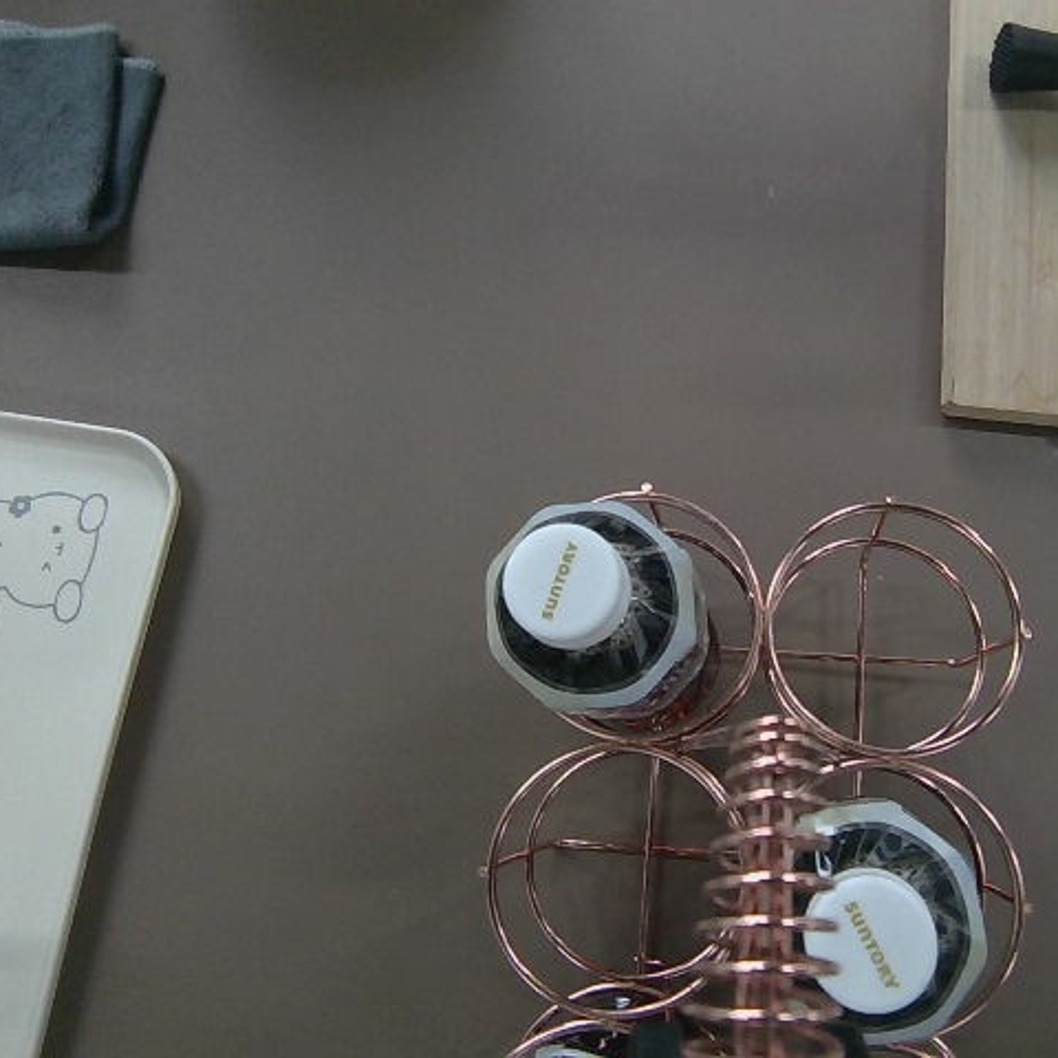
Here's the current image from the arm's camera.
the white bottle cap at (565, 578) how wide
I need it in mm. 34 mm
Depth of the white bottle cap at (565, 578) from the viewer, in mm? 263 mm
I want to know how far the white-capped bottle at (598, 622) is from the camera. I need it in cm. 26.2 cm
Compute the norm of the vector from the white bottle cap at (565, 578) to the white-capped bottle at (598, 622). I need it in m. 0.014 m
